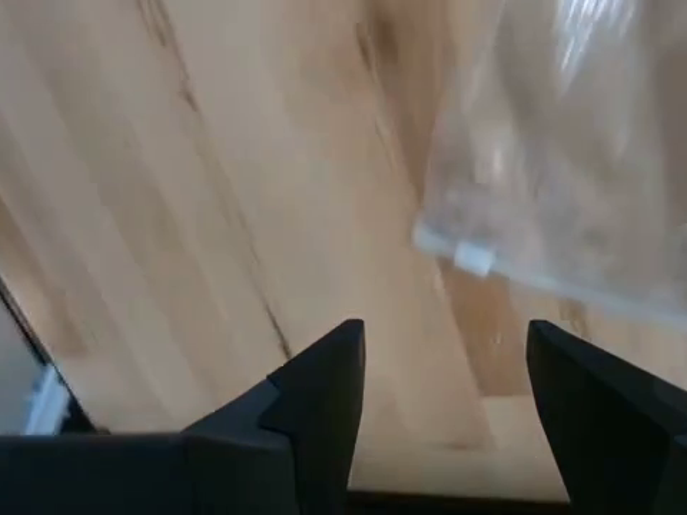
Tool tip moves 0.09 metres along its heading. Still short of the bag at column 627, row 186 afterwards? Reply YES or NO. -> NO
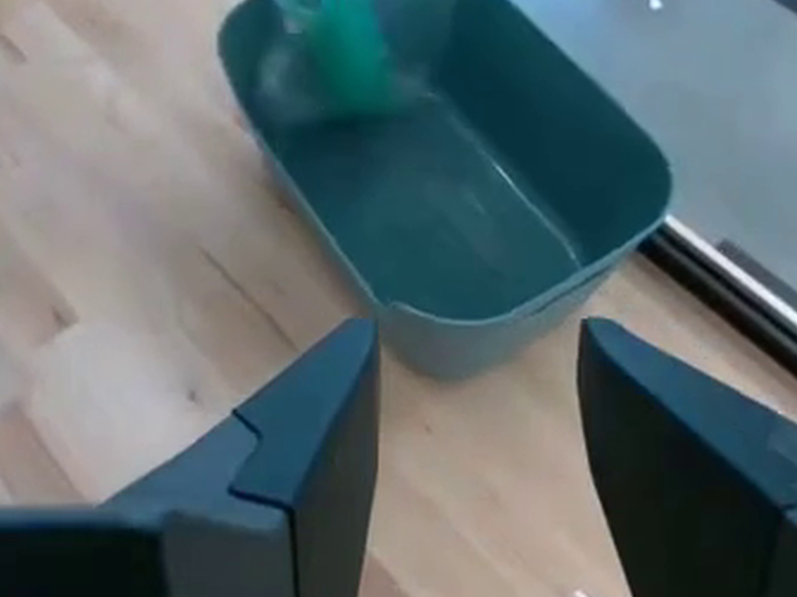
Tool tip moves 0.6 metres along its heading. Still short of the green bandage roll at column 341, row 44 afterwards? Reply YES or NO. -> NO
